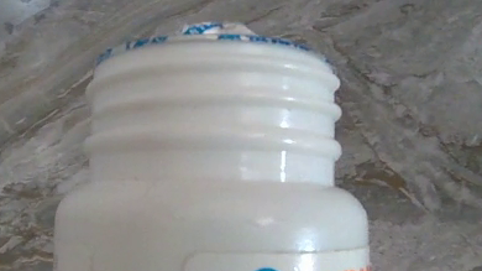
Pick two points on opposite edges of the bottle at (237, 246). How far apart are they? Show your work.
True span ≈ 4.0 cm
Opposite edges: (54, 246), (368, 246)
Span in the image = 368 - 54 = 314 px
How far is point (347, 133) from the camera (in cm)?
32.8
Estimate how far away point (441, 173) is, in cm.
29.7
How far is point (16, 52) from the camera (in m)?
0.445
